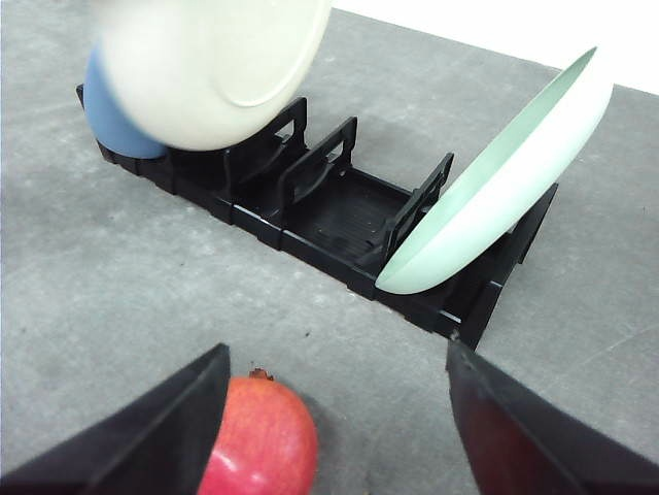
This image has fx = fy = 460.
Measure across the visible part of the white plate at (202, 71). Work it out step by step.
Real span ~ 13.9 cm
Edges: (107, 75), (304, 75)
Span in the image = 304 - 107 = 197 px
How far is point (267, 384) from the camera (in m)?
0.25
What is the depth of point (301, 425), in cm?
23.5
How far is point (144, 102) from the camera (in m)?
0.28
